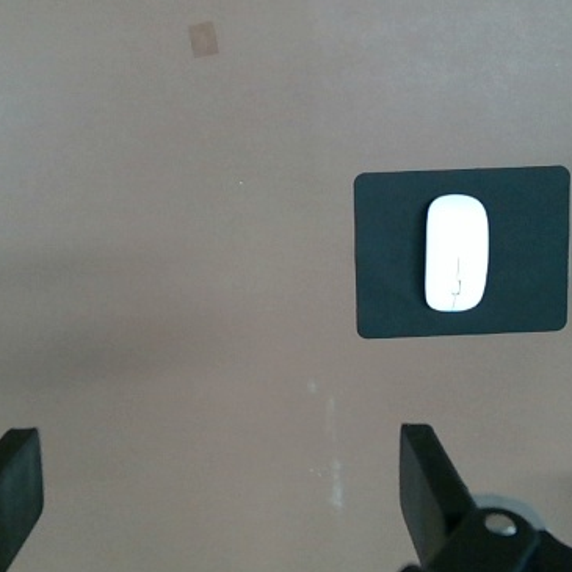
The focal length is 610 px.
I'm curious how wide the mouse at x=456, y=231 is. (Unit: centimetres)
6.0 centimetres
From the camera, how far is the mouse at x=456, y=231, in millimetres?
568 millimetres
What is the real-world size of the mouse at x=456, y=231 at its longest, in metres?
0.111 metres
